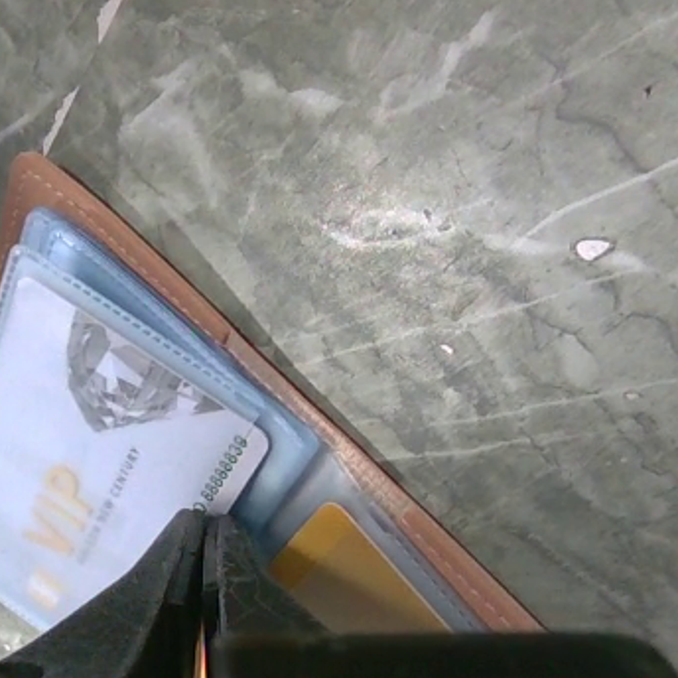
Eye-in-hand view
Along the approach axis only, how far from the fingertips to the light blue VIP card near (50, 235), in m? 0.044 metres
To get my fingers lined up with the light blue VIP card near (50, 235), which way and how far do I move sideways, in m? left 0.034 metres
